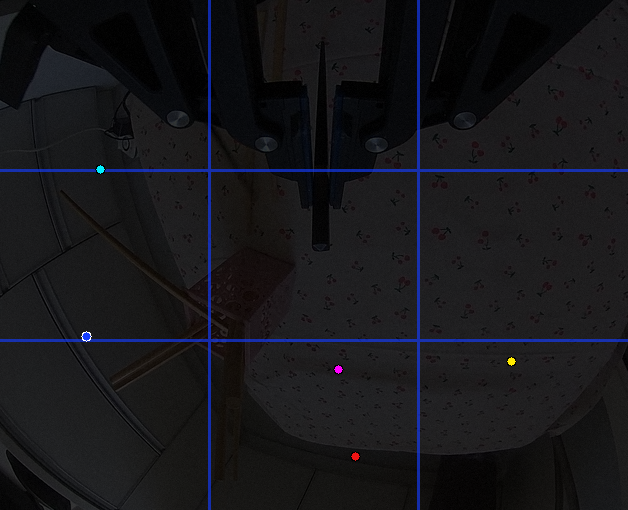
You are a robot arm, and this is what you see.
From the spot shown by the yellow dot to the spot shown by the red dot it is 99.6 centimeters.
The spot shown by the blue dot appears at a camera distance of 55.1 centimeters.
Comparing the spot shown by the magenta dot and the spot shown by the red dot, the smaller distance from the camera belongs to the spot shown by the magenta dot.
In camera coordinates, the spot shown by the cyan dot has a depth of 59.4 centimeters.
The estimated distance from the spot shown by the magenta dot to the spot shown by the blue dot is 67.4 centimeters.
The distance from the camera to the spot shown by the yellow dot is 25.2 centimeters.
